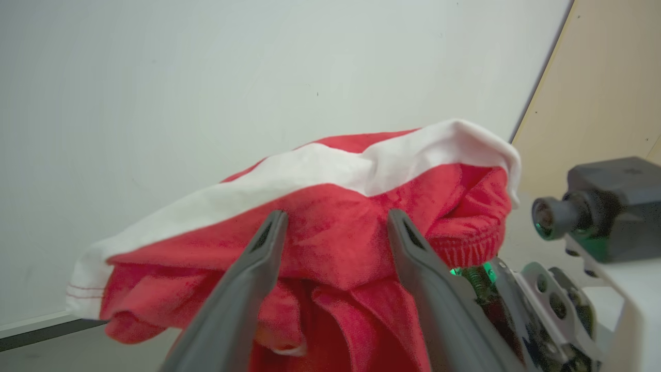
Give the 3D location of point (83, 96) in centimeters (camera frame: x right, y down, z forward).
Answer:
(-40.3, -13.6, 39.8)

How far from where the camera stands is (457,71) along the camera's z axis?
3.031 ft

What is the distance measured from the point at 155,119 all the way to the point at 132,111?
36mm

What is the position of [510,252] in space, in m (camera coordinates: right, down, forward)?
(0.388, 0.156, 0.528)

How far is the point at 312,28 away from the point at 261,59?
0.464 ft

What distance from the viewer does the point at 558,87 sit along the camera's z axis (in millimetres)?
1135

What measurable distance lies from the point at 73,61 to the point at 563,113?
1.685 m

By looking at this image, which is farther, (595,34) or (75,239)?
(595,34)

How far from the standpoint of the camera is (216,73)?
1.635 feet

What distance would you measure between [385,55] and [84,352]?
1.014 meters

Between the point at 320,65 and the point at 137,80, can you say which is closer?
the point at 137,80

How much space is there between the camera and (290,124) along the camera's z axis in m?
0.639

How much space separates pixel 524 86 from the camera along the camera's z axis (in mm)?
1251

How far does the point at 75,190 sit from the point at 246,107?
0.351 metres

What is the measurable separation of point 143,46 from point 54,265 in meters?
0.454

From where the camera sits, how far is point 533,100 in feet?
4.098

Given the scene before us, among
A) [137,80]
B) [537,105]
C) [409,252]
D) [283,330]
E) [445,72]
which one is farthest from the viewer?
[537,105]

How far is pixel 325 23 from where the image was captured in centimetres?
58.0

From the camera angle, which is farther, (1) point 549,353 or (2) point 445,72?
(2) point 445,72

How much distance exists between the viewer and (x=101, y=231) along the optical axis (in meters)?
0.493

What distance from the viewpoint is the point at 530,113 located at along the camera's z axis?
1.248 metres

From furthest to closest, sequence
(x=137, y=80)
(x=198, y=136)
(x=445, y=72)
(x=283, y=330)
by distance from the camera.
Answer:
(x=445, y=72) → (x=198, y=136) → (x=137, y=80) → (x=283, y=330)

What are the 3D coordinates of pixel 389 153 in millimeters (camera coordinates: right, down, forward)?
(28, -12, 114)
